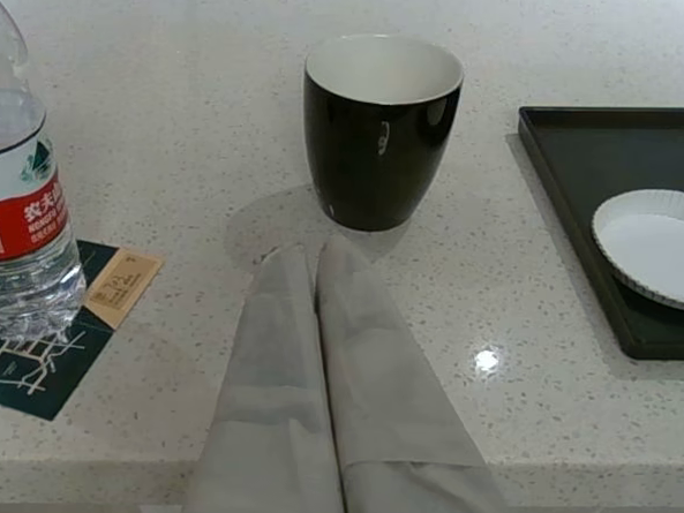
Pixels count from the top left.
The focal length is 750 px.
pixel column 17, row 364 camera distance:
36 centimetres
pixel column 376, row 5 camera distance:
77 centimetres
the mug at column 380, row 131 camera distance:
42 centimetres
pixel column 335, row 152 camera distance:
44 centimetres
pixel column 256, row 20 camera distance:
72 centimetres
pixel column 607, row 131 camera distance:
59 centimetres
